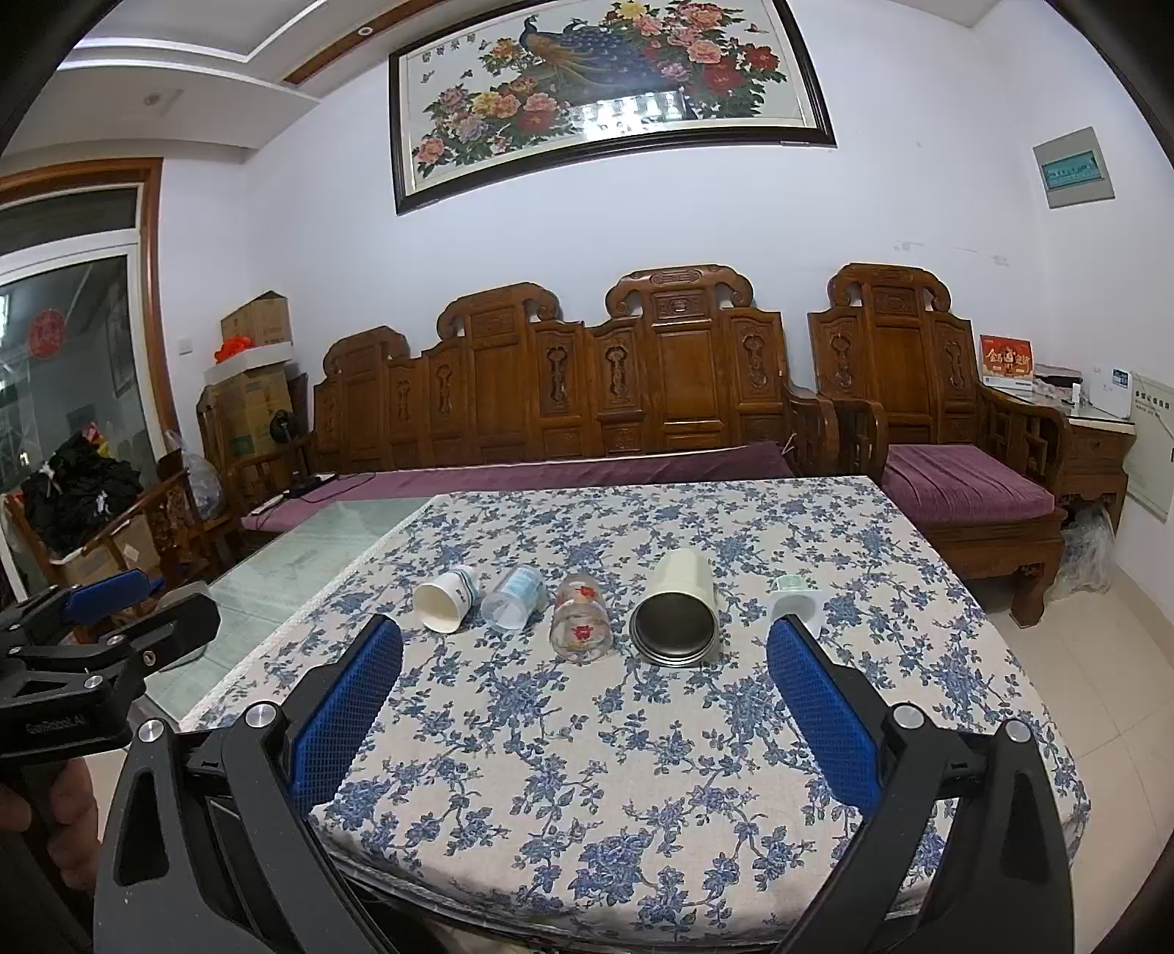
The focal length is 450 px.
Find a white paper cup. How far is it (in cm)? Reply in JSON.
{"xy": [442, 601], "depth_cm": 53.5}
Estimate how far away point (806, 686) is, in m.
0.09
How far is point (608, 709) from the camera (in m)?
0.40
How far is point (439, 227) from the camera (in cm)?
159.8
